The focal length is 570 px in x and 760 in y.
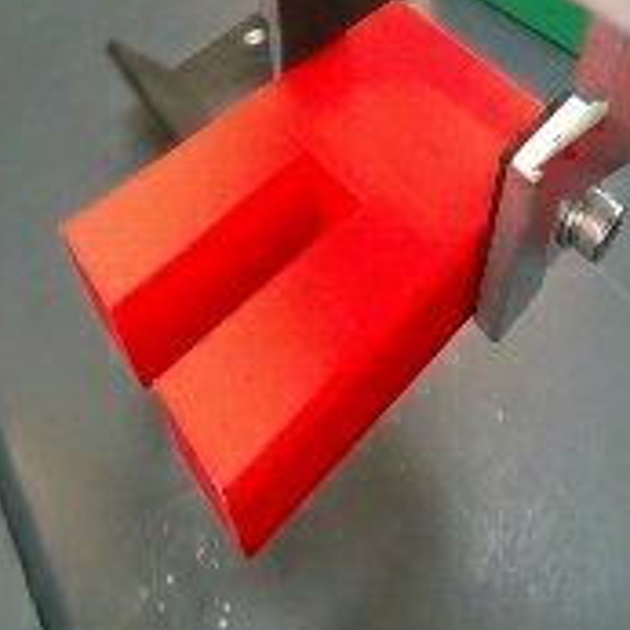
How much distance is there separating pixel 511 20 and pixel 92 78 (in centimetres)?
25.6

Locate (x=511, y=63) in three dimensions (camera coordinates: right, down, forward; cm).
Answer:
(11.4, -10.9, 32.0)

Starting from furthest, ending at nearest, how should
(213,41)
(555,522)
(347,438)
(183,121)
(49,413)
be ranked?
(213,41)
(183,121)
(49,413)
(555,522)
(347,438)

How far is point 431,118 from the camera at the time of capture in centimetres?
14.5

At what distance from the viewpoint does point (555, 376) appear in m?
0.23

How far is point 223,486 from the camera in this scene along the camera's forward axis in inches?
4.09

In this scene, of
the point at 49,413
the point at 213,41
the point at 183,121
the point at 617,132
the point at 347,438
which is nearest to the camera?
the point at 617,132

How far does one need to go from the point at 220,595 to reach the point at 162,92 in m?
0.19

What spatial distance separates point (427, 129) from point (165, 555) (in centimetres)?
15.8

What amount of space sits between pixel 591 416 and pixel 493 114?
0.13 metres

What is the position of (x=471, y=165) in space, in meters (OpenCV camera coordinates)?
(0.038, -0.027, 0.137)

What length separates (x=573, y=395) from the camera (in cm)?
23.1

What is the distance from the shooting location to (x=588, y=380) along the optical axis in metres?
0.23

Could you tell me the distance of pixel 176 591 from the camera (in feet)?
0.72

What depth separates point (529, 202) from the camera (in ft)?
0.36

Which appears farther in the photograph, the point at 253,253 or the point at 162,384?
the point at 253,253

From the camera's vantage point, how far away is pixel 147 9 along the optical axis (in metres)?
0.38

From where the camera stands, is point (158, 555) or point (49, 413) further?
point (49, 413)

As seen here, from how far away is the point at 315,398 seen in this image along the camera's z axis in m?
0.11

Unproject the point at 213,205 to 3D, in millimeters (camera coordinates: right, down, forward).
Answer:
(-23, -19, 134)

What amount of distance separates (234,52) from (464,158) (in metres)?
0.23

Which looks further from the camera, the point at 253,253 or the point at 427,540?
the point at 427,540

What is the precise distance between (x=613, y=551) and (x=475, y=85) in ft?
0.46
